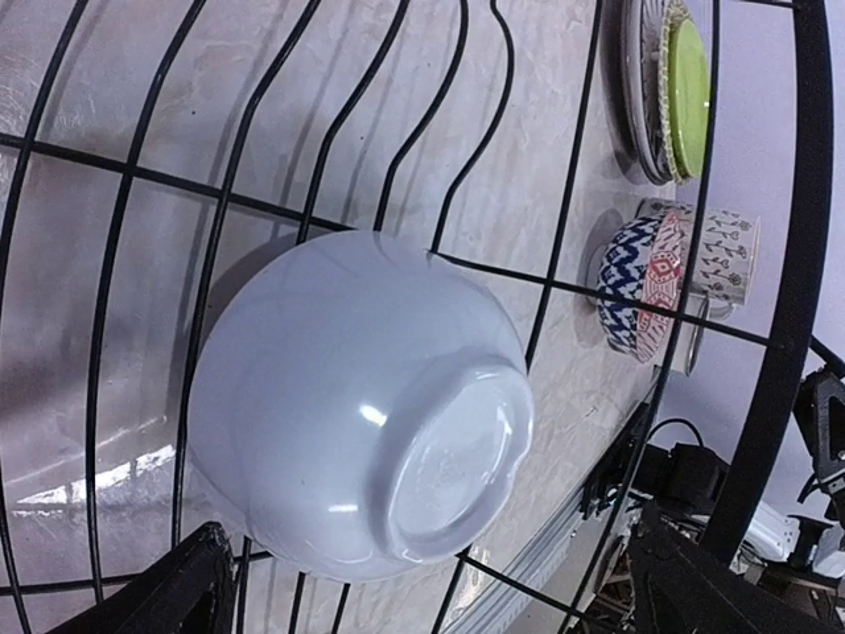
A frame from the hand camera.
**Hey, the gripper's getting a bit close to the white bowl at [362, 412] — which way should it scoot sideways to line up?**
left

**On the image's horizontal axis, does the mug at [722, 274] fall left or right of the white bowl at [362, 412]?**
right

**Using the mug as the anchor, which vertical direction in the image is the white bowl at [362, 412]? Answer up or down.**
down

